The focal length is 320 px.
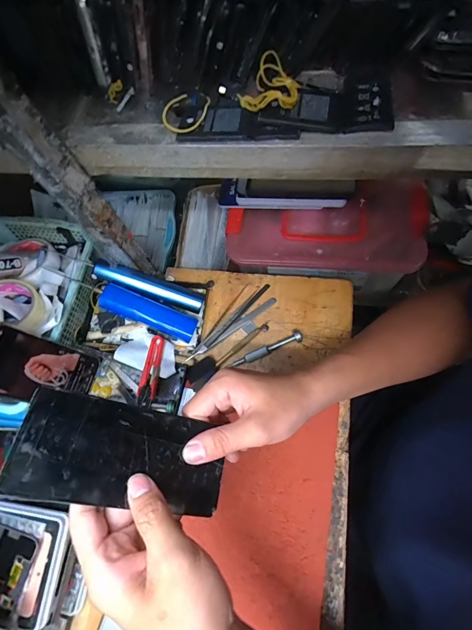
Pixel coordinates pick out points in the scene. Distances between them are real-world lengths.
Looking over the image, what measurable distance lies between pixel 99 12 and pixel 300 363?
1.303 ft

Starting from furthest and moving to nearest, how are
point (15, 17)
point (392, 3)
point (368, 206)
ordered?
point (368, 206)
point (15, 17)
point (392, 3)

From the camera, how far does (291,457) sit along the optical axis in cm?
38.1

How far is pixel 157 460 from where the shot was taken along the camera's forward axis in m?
0.254

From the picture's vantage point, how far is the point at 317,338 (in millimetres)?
430

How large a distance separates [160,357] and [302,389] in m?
0.214

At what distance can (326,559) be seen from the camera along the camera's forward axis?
1.131 feet

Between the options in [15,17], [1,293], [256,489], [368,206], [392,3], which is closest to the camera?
[392,3]

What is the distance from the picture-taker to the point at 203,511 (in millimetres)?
257

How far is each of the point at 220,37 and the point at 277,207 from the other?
0.305 meters

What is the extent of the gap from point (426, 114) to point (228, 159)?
0.532ft

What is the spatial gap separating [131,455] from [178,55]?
334 mm

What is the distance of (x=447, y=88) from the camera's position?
0.801ft

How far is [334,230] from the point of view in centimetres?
51.3

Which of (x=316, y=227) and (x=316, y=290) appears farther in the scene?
(x=316, y=227)

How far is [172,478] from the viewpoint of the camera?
25.5cm

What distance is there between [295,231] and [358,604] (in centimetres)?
53.7

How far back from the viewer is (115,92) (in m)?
0.300

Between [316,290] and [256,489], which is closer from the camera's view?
[256,489]

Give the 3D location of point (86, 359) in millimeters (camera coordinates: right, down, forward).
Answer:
(-204, 60, 432)

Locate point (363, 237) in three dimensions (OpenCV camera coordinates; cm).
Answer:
(20.2, -12.3, 50.1)

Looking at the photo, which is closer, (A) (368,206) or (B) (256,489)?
(B) (256,489)

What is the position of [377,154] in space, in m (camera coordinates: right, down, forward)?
(0.113, -0.127, 0.251)
